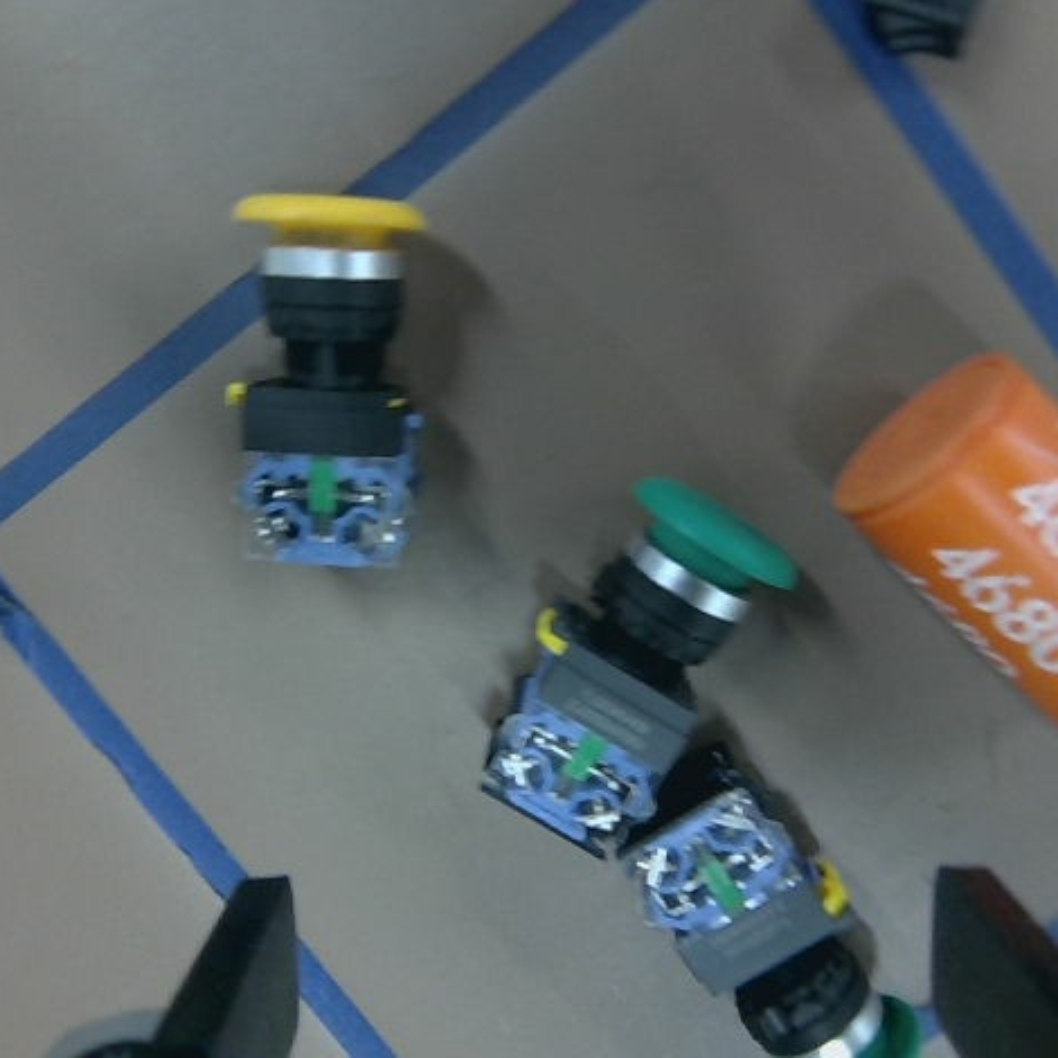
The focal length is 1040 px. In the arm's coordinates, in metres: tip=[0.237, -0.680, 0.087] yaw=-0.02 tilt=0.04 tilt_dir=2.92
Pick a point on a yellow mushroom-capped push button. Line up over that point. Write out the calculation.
Yellow mushroom-capped push button: pixel (300, 219)
Spot straight below the gripper: (595, 758)
Offset right in the picture: about -0.057 m
Offset up in the picture: about 0.113 m
Picture right, in the arm's axes = (cos(yaw), sin(yaw)) = (cos(-0.02), sin(-0.02)) = (1.000, -0.020)
Picture up, in the arm's axes = (-sin(yaw), cos(yaw)) = (0.020, 1.000)
Move = offset right * picture right + offset up * picture up = -0.057 * (1.000, -0.020) + 0.113 * (0.020, 1.000) = (-0.055, 0.114) m
Target = tip + move = (0.237, -0.680) + (-0.055, 0.114) = (0.182, -0.566) m
Length of the move = sqrt((-0.055)^2 + 0.114^2) = 0.127 m
Lined up to begin with (within 0.02 m)? 0.127 >= 0.02, so no
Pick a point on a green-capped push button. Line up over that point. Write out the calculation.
Green-capped push button: pixel (701, 534)
Spot straight below the gripper: (595, 758)
Offset right in the picture: about 0.021 m
Offset up in the picture: about 0.049 m
Picture right, in the arm's axes = (cos(yaw), sin(yaw)) = (cos(-0.02), sin(-0.02)) = (1.000, -0.020)
Picture up, in the arm's axes = (-sin(yaw), cos(yaw)) = (0.020, 1.000)
Move = offset right * picture right + offset up * picture up = 0.021 * (1.000, -0.020) + 0.049 * (0.020, 1.000) = (0.022, 0.049) m
Target = tip + move = (0.237, -0.680) + (0.022, 0.049) = (0.259, -0.631) m
Length of the move = sqrt(0.022^2 + 0.049^2) = 0.054 m
Lined up to begin with (within 0.02 m)? 0.054 >= 0.02, so no
